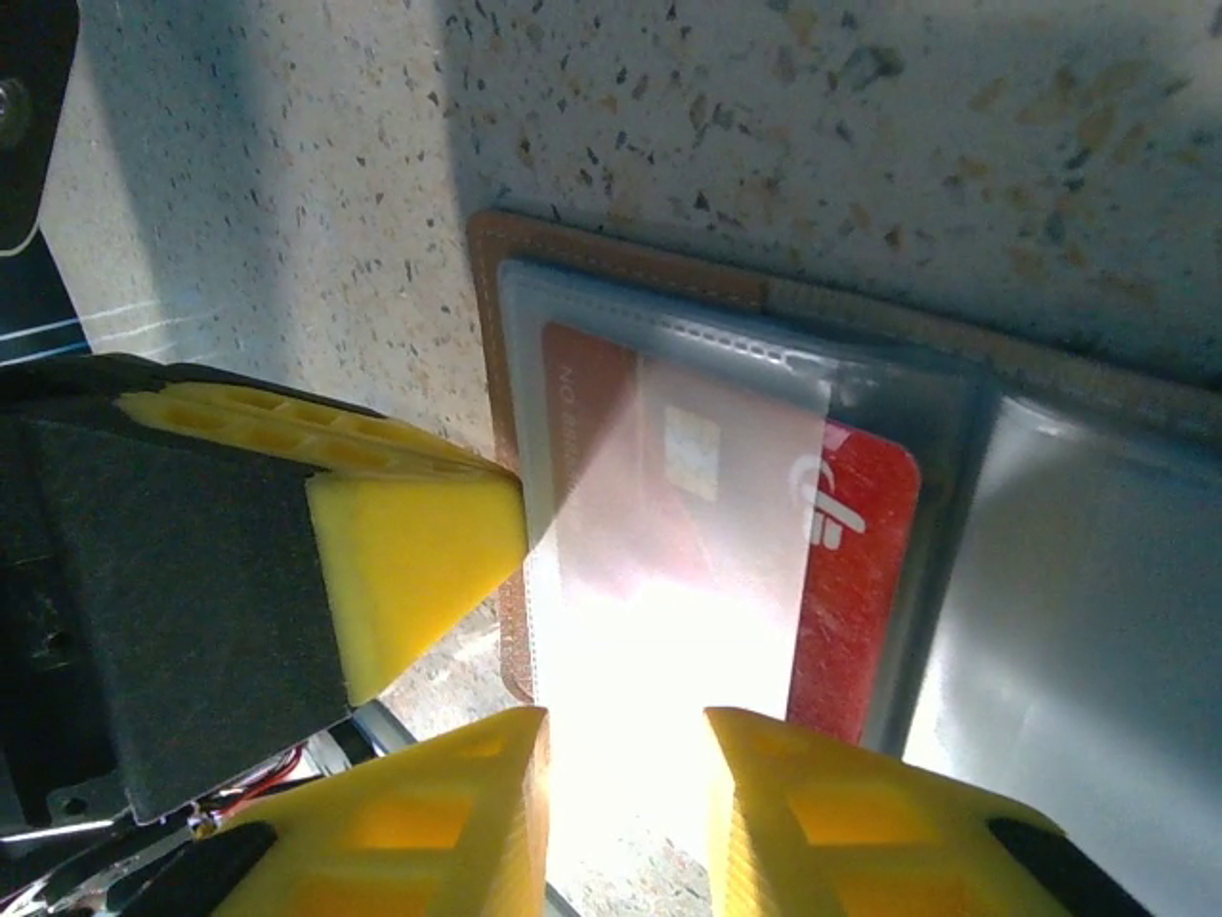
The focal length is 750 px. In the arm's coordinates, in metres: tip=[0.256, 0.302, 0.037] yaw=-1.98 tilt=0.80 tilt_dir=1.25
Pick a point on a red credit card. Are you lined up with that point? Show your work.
Red credit card: pixel (860, 575)
Going straight down, the gripper lands at: (722, 665)
Error right in the picture ≈ 0.017 m
Error up in the picture ≈ 0.026 m
Picture right, in the arm's axes = (cos(yaw), sin(yaw)) = (cos(-1.98), sin(-1.98)) = (-0.398, -0.917)
Picture up, in the arm's axes = (-sin(yaw), cos(yaw)) = (0.917, -0.398)
Move = error right × picture right + error up × picture up = 0.017 × (-0.398, -0.917) + 0.026 × (0.917, -0.398) = (0.017, -0.026) m
Target = tip + move = (0.256, 0.302) + (0.017, -0.026) = (0.273, 0.276) m
Distance to move = √(0.017² + (-0.026)²) = 0.031 m
Lined up (within 0.02 m)? 0.031 ≥ 0.02, so no
